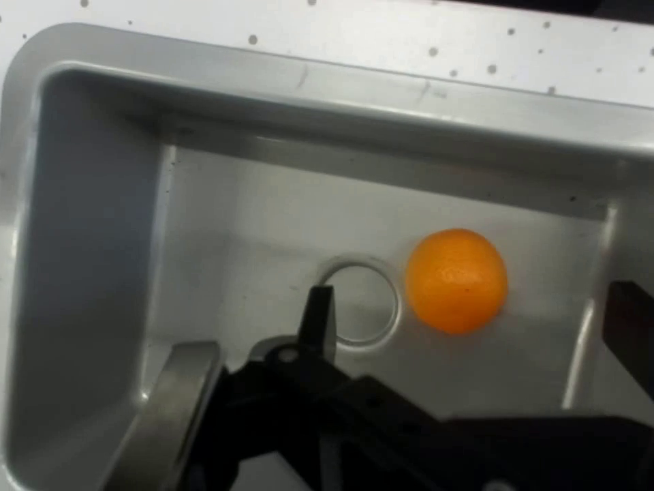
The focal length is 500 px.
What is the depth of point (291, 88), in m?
0.171
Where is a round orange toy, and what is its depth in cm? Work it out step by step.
Position in the image: (455, 271)
Endpoints: (418, 244), (492, 317)
Size in pixels = √((492 − 418)² + (317 − 244)²) = 104 px
True size ≈ 4.3 cm
Distance from the camera = focal length × true size ÷ size in pixels = 500 × 4.3 ÷ 104 = 20.7 cm
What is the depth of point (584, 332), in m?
0.208
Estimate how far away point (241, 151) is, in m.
0.228
